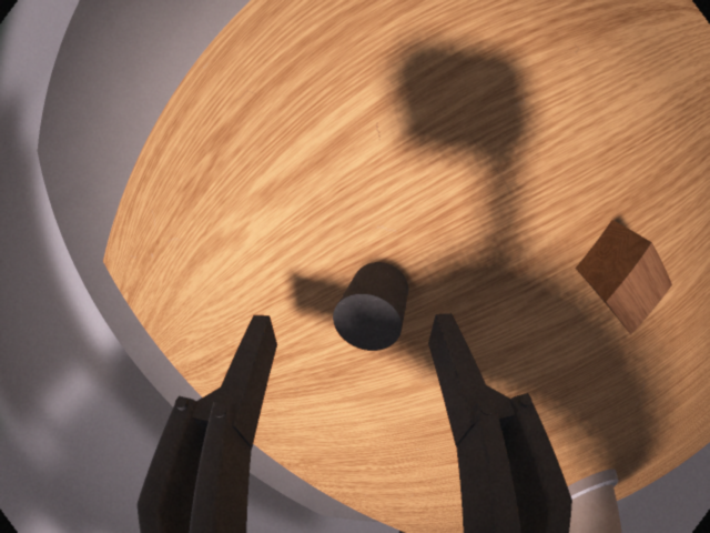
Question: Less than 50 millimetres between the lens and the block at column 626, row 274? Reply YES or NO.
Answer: NO.

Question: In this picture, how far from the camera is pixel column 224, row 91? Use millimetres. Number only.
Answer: 106

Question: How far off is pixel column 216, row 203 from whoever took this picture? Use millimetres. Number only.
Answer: 135

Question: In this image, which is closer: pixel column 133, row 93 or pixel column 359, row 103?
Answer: pixel column 359, row 103

